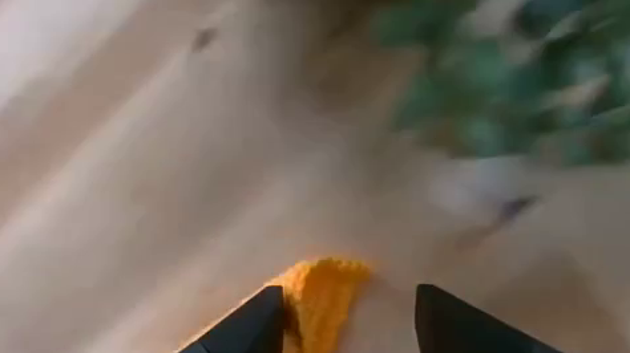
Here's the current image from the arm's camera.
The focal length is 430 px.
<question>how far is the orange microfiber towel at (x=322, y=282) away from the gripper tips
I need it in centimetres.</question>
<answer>Around 1.0 centimetres to the orange microfiber towel at (x=322, y=282).</answer>
